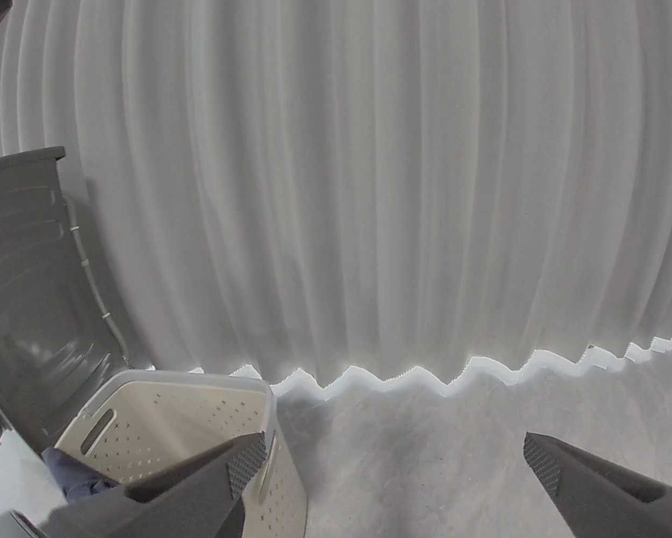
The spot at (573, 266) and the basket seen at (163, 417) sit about 111 cm from each other.
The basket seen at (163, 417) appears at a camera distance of 52 cm.
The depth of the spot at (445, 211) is 64 cm.
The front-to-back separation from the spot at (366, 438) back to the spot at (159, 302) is 22 cm.
